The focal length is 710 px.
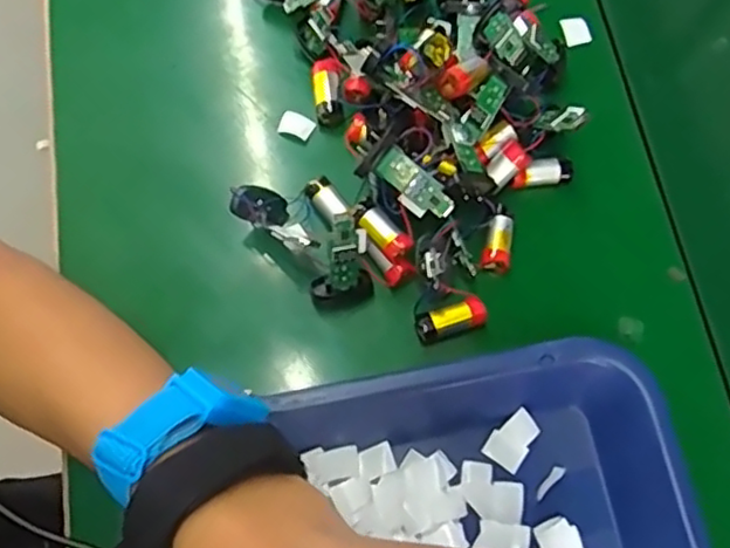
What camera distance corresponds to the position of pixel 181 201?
1.317 feet

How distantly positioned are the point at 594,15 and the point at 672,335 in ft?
0.702

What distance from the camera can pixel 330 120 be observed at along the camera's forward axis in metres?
0.417

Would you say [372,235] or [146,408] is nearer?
[146,408]

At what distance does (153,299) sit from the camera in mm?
375

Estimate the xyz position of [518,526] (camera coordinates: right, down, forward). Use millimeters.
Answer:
(75, 123, 341)

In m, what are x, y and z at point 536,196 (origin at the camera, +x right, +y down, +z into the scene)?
(0.101, -0.046, 0.411)

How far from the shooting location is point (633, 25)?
44.74 inches

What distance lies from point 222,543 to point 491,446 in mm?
167

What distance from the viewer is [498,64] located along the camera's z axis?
371 millimetres

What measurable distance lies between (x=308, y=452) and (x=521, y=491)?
10.7cm

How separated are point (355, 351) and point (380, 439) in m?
0.051

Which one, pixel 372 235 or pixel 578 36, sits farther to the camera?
pixel 578 36

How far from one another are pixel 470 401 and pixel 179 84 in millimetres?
252

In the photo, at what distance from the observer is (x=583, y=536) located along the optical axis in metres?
0.340

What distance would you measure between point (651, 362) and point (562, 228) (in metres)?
0.090

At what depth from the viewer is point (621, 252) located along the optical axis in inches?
15.54

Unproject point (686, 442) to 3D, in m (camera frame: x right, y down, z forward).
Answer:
(0.175, 0.091, 0.372)

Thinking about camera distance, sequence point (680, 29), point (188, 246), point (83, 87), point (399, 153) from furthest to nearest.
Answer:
point (680, 29), point (83, 87), point (188, 246), point (399, 153)

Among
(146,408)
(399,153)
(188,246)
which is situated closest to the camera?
(146,408)

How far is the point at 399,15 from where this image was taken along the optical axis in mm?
428

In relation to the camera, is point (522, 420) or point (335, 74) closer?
point (522, 420)

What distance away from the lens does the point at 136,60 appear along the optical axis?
0.434m
